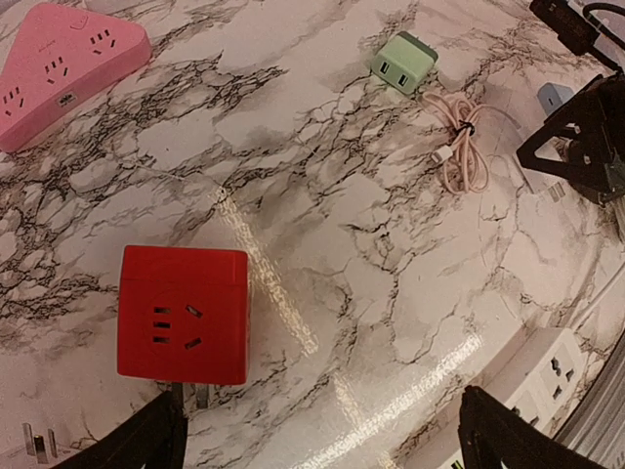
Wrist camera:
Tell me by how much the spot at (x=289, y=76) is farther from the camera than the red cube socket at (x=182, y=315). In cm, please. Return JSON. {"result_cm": 10.7}
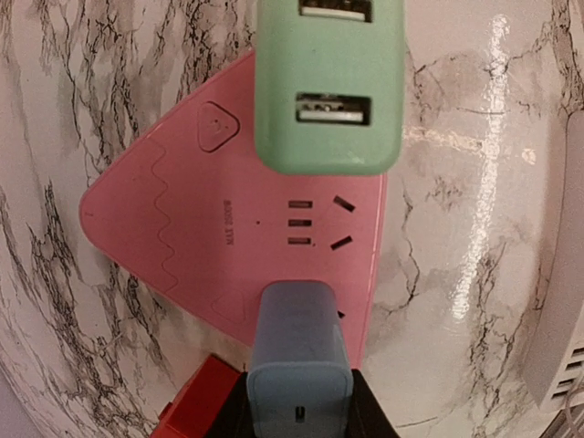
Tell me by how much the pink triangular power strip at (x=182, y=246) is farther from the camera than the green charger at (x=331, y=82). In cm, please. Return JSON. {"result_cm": 5.9}
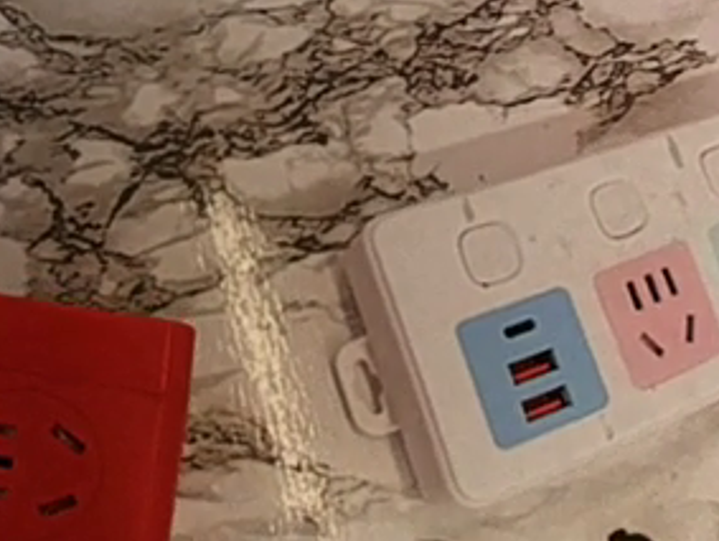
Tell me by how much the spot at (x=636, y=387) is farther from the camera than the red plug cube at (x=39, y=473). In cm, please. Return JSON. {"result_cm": 6.1}
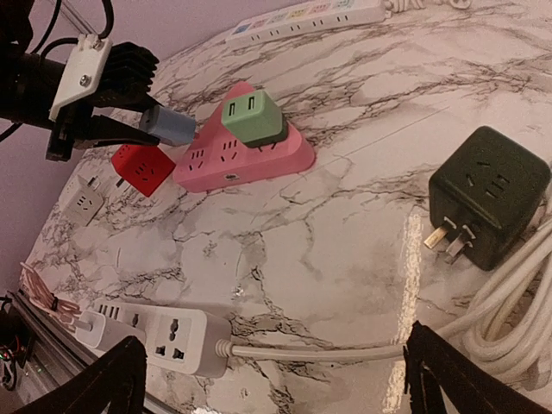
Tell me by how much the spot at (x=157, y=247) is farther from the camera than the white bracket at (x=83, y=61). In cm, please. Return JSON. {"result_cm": 16.3}
